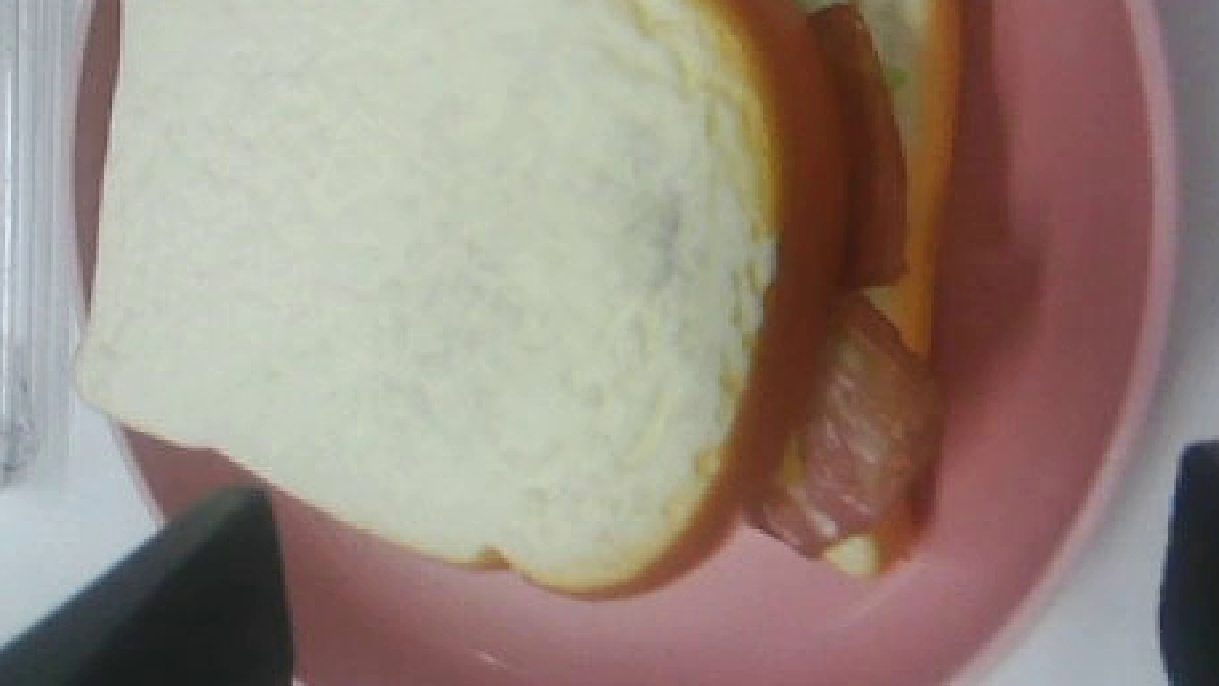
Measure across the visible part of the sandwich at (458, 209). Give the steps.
Physical span ~ 14.0 cm
Edge pixels: (105, 173), (933, 258)
Apparent span = sqrt((933 - 105)**2 + (258 - 173)**2) = 832 px
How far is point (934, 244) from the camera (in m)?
0.204
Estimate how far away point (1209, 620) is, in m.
0.110
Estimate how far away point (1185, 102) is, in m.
0.208
